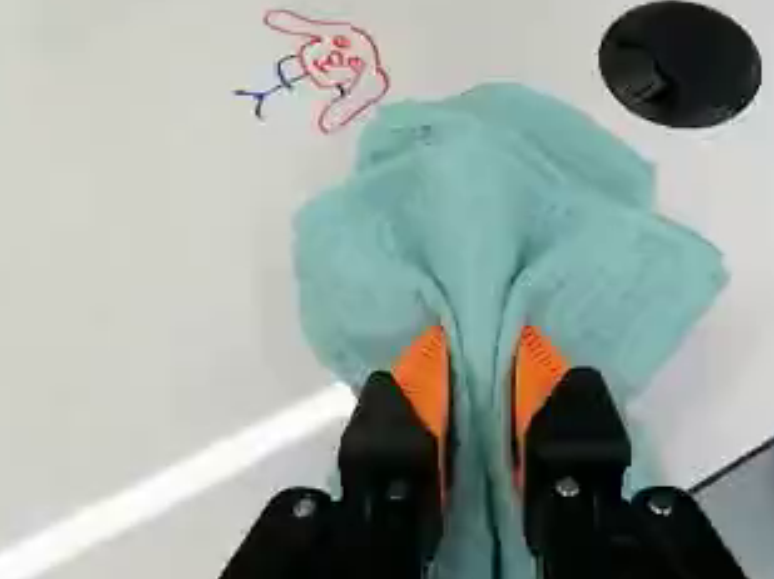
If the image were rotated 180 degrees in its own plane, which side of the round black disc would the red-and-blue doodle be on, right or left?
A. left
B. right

B.

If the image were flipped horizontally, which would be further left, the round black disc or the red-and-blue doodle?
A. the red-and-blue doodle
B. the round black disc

B.

